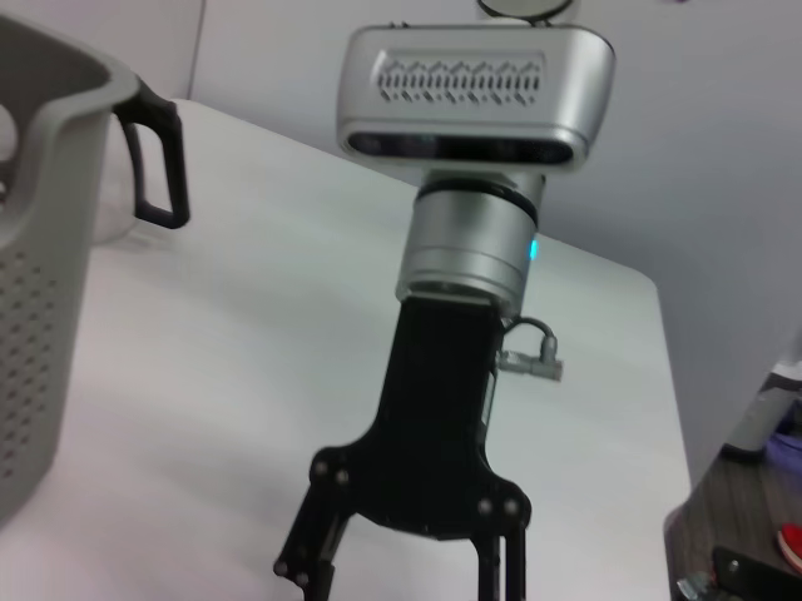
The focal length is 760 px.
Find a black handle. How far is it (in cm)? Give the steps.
Position in the image: (145, 109)
Endpoints: (140, 79), (169, 227)
Apparent size = sqrt((169 - 140)**2 + (227 - 79)**2) = 151 px
Real size ~ 10.7 cm
Distance = focal length * real size / apparent size = 760 * 10.7 / 151 = 53.9 cm
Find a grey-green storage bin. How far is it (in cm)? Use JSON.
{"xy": [54, 69], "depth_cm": 31.3}
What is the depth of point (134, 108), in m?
0.522
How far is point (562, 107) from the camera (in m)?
0.244
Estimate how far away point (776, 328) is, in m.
0.906
